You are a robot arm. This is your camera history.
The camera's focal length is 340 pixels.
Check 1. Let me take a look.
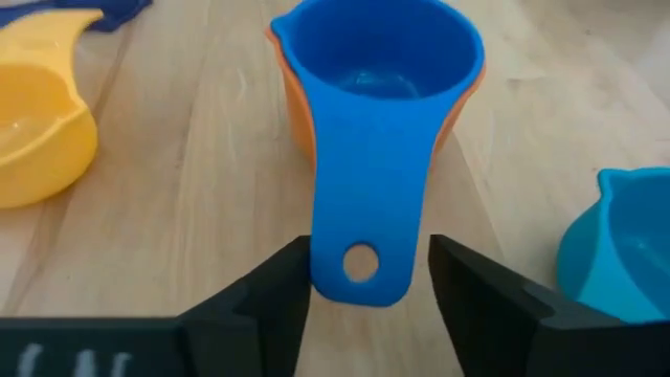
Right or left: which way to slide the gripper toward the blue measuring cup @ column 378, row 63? Right
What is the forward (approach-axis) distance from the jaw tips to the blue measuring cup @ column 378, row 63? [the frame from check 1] About 0.087 metres
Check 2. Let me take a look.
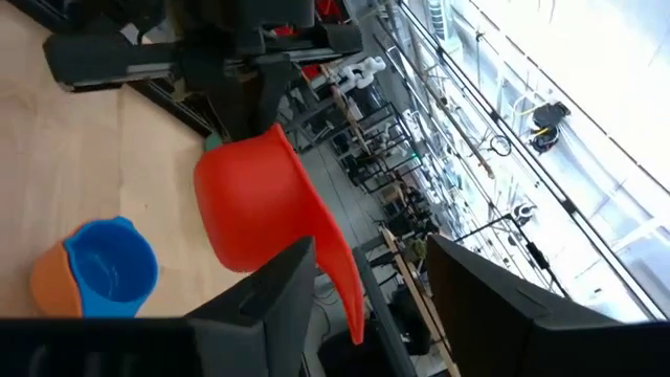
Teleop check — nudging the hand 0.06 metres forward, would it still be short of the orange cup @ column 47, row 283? Yes
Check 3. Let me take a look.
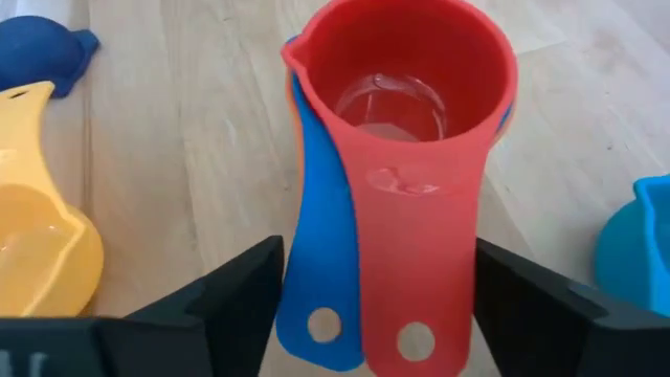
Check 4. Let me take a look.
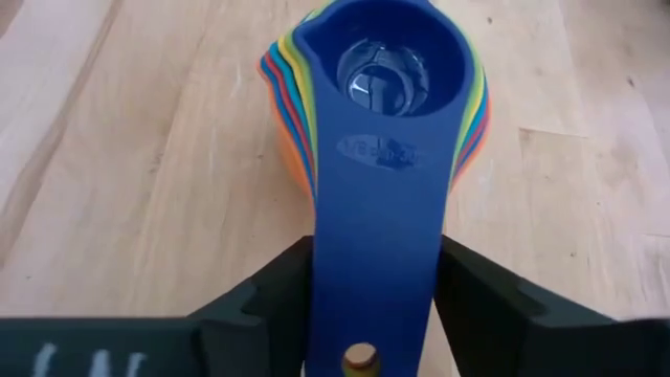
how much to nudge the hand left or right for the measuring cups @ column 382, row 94 Right 0.004 metres
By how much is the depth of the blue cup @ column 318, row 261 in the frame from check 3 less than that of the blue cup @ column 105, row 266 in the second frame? 0.222 metres
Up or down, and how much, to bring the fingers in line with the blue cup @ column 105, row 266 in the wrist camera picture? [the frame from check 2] Down 0.124 metres
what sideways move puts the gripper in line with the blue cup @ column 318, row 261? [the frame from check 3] Left 0.016 metres
